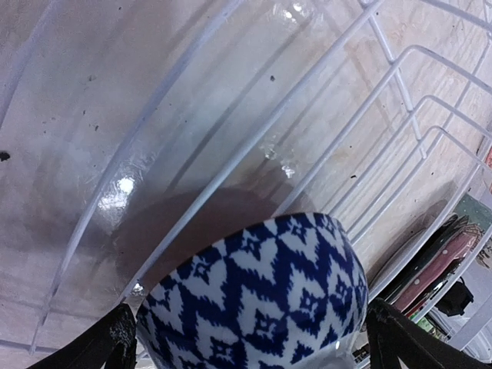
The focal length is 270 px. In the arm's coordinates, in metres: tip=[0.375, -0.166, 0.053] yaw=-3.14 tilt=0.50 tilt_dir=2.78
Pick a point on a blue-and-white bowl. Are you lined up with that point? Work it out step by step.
Blue-and-white bowl: at (272, 296)
Spot straight below the gripper: (206, 243)
Gap right in the picture ≈ 0.004 m
Gap up in the picture ≈ 0.026 m (measured in the arm's xy plane; from this camera angle, the point appears below the landing spot)
Picture right, in the arm's axes = (cos(yaw), sin(yaw)) = (cos(-3.14), sin(-3.14)) = (-1.000, -0.002)
Picture up, in the arm's axes = (-sin(yaw), cos(yaw)) = (0.002, -1.000)
Move = gap right × picture right + gap up × picture up = 0.004 × (-1.000, -0.002) + 0.026 × (0.002, -1.000) = (-0.004, -0.026) m
Target = tip + move = (0.375, -0.166) + (-0.004, -0.026) = (0.371, -0.192) m
Length of the move = √((-0.004)² + (-0.026)²) = 0.026 m
Lined up (within 0.02 m)? 0.026 ≥ 0.02, so no
